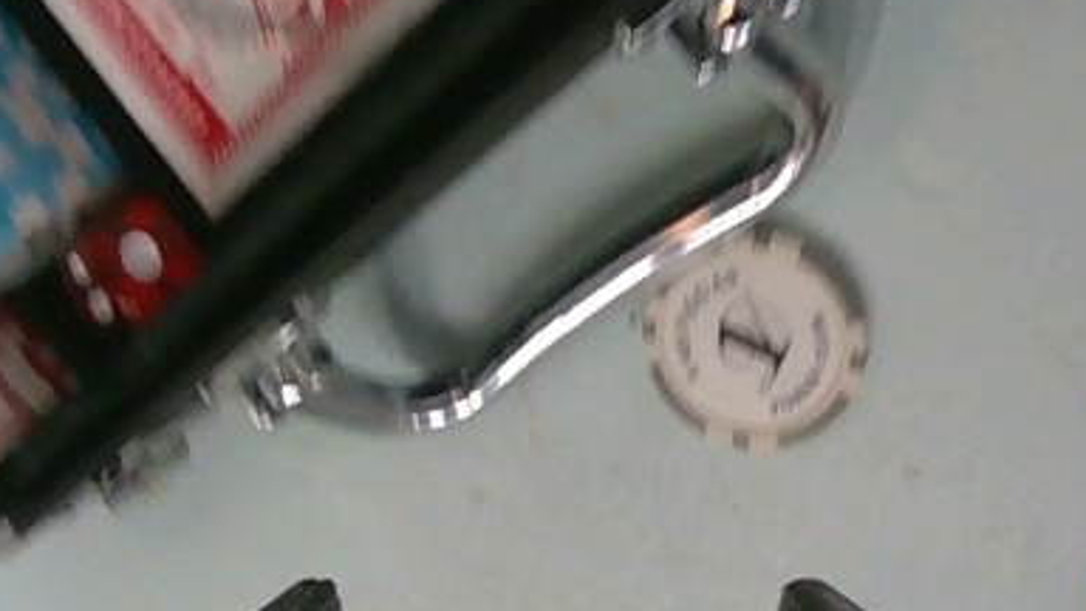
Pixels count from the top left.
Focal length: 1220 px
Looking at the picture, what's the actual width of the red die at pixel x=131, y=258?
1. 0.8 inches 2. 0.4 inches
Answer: 1
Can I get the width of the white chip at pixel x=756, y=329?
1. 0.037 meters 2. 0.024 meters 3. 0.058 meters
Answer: 1
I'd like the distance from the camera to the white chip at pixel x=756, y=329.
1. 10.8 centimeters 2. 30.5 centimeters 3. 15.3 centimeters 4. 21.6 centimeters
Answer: 4
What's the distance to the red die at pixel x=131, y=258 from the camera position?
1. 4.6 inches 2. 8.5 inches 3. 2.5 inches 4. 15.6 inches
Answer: 2
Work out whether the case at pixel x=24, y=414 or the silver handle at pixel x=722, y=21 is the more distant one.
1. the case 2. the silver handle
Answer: 1
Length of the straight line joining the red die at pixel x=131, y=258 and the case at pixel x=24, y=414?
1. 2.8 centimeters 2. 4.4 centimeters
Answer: 2
